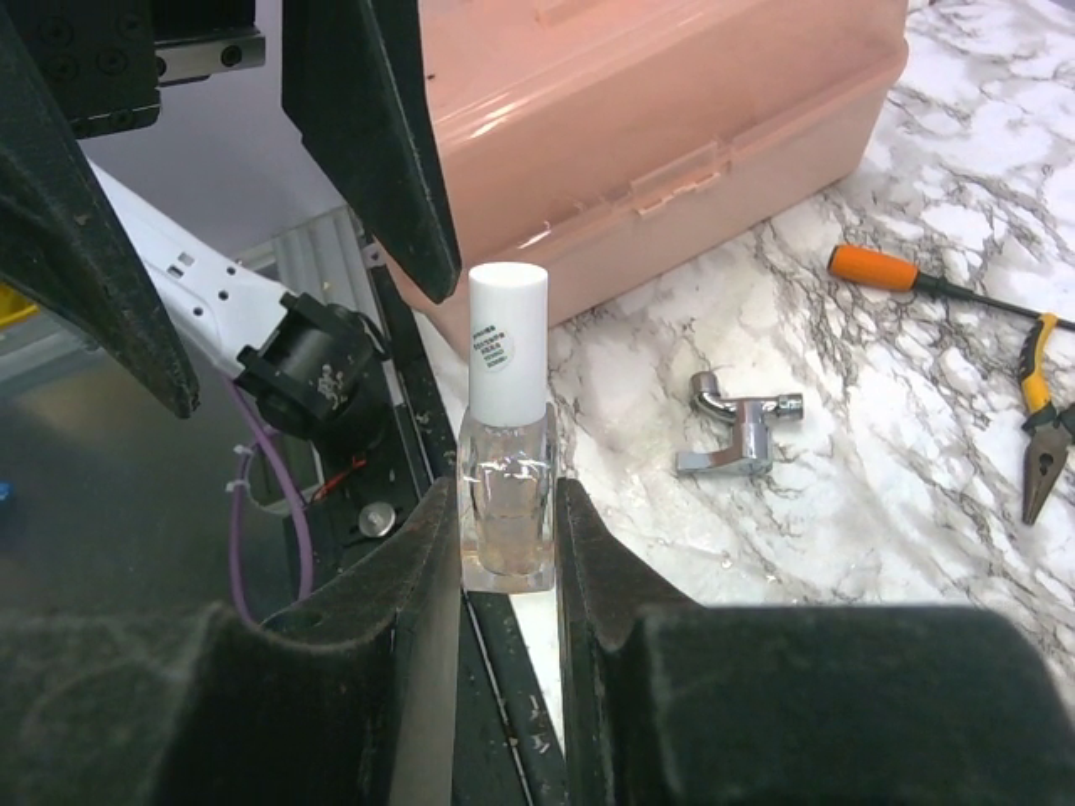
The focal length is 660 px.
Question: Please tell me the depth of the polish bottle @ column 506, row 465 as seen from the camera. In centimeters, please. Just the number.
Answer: 13.1

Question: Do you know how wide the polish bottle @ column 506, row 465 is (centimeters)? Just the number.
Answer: 1.9

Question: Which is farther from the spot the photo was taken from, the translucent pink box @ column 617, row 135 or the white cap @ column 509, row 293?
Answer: translucent pink box

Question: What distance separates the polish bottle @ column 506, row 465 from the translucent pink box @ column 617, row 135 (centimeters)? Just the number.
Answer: 36.8

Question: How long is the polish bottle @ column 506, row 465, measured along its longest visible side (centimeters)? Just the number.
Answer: 6.8

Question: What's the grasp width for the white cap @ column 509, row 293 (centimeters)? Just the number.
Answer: 1.5

